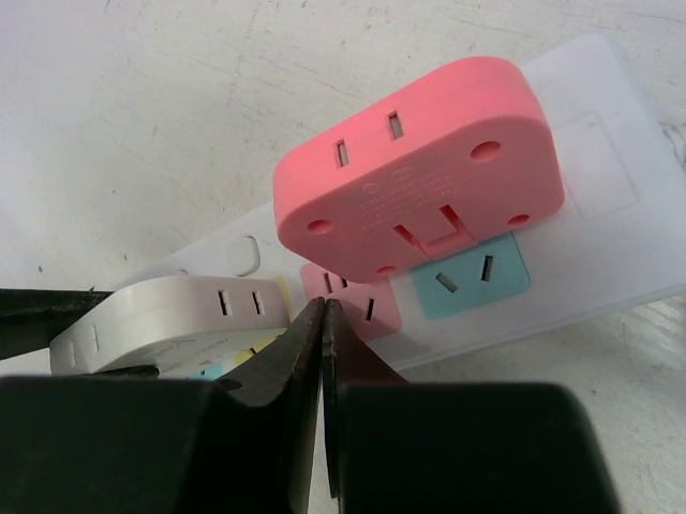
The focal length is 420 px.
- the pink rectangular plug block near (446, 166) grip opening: 6.1 centimetres.
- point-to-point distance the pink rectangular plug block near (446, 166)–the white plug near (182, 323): 7.4 centimetres.
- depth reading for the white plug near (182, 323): 10.7 centimetres.
